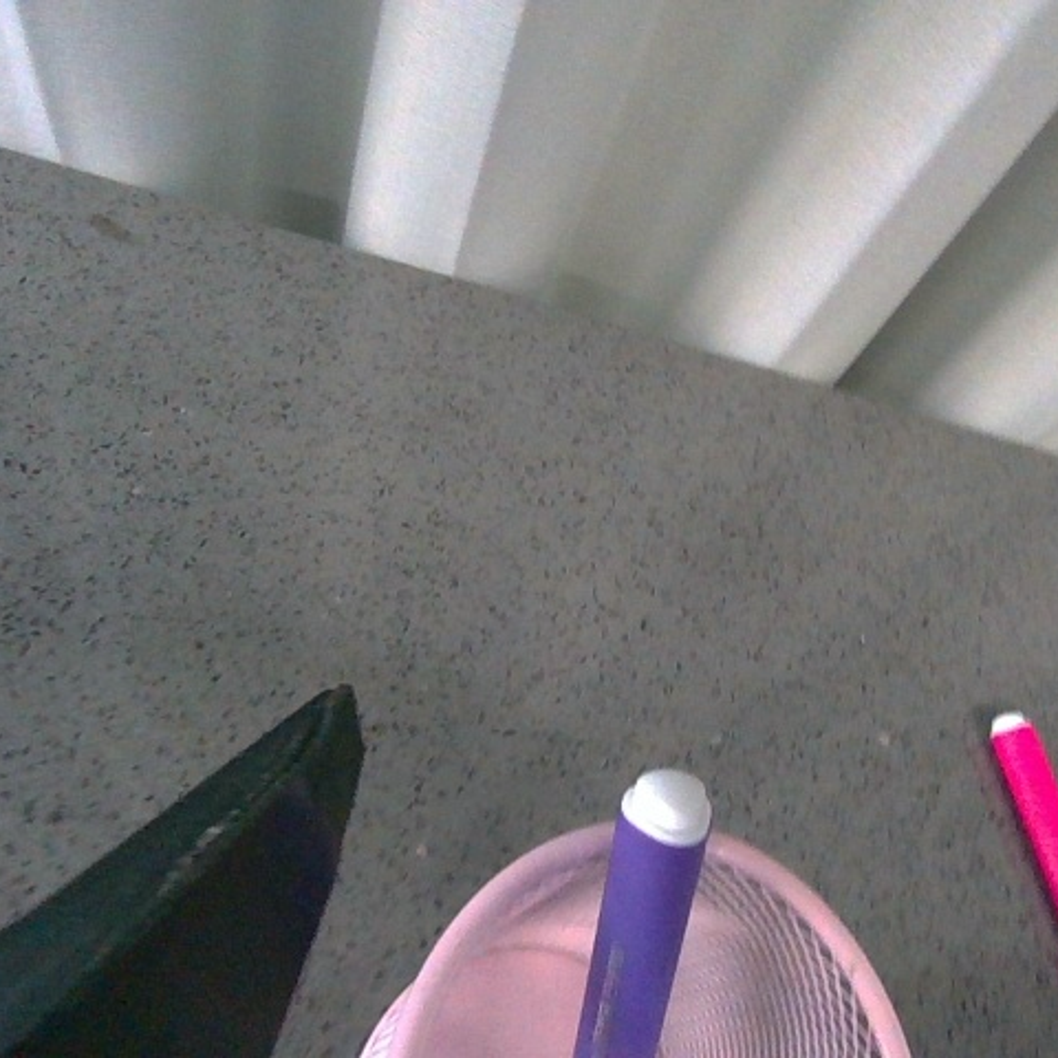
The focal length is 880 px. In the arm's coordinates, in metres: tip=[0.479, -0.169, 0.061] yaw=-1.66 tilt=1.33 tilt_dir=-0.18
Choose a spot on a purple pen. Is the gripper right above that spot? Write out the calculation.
Purple pen: pixel (642, 926)
Spot straight below the gripper: (538, 918)
Gap right in the picture ≈ 0.015 m
Gap up in the picture ≈ -0.003 m
Picture right, in the arm's axes = (cos(yaw), sin(yaw)) = (cos(-1.66), sin(-1.66)) = (-0.089, -0.996)
Picture up, in the arm's axes = (-sin(yaw), cos(yaw)) = (0.996, -0.089)
Move = gap right × picture right + gap up × picture up = 0.015 × (-0.089, -0.996) + (-0.003) × (0.996, -0.089) = (-0.004, -0.015) m
New position = tip + move = (0.479, -0.169) + (-0.004, -0.015) = (0.475, -0.184) m
Distance to move = √((-0.004)² + (-0.015)²) = 0.016 m
Lined up (within 0.02 m)? 0.016 < 0.02, so yes
